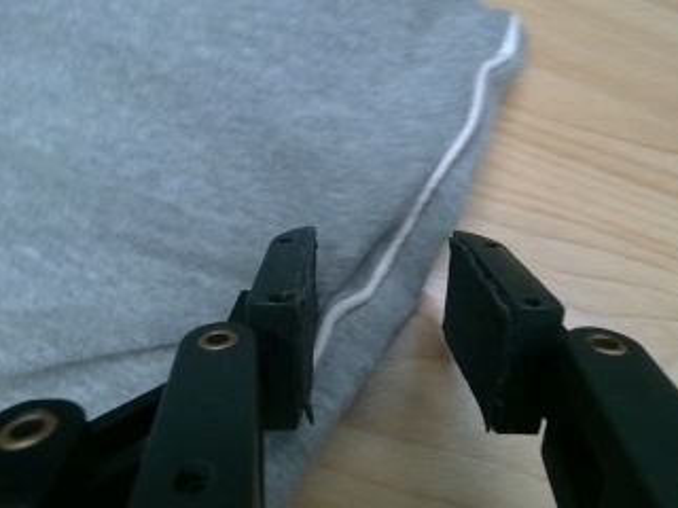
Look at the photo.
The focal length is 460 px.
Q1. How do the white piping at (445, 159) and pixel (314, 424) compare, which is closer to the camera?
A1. pixel (314, 424)

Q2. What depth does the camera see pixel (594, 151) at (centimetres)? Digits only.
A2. 13.9

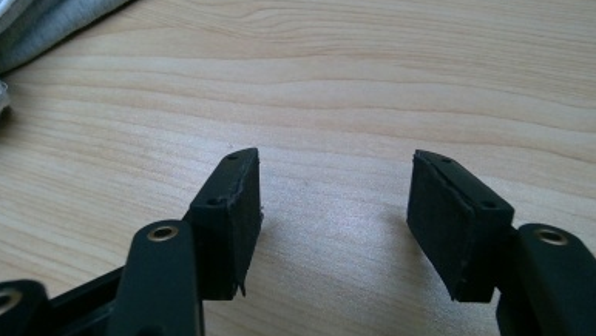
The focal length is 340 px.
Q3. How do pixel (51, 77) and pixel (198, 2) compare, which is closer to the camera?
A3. pixel (51, 77)

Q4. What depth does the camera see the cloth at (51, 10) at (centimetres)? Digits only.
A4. 16.2

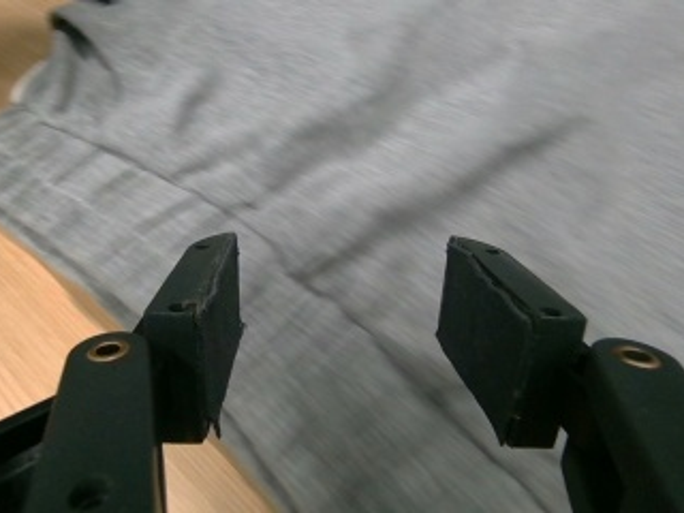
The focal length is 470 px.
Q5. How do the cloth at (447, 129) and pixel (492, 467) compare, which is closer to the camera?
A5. pixel (492, 467)

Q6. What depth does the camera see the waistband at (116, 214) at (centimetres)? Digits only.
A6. 17.2

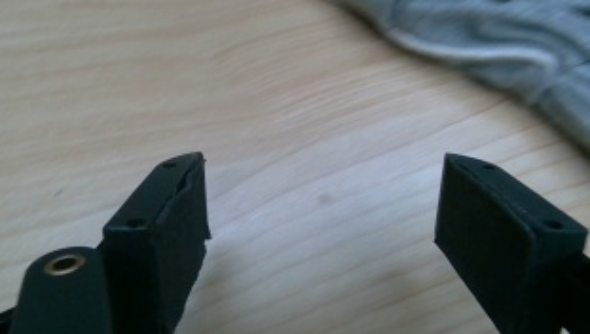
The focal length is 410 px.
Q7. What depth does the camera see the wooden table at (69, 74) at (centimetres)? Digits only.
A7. 14.7

